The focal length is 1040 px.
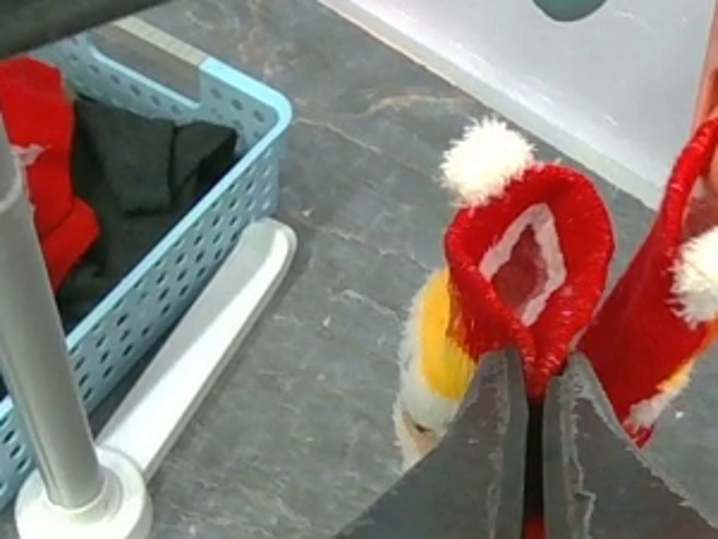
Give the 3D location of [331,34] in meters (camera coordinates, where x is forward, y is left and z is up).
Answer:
(0.740, 0.016, 0.165)

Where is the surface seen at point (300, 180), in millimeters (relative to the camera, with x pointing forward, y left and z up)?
(661, 33, 55)

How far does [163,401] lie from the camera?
0.552 metres

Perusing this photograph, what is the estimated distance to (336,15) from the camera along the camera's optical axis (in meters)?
0.751

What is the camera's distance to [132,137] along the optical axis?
0.607 meters

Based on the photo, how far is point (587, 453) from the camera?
9.9cm

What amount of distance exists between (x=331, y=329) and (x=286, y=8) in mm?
270

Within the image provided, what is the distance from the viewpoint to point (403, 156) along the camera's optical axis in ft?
2.216

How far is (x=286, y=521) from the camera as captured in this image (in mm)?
534

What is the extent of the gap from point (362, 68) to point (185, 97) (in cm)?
14.8

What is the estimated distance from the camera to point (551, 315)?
0.488 feet

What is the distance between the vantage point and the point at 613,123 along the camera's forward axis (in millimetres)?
676

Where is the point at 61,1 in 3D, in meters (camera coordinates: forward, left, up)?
(0.073, 0.019, 0.018)

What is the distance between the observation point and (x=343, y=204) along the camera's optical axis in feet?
2.136

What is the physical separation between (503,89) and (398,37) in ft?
0.286

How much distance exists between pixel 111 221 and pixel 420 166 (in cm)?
20.0

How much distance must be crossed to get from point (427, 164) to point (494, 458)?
581 mm
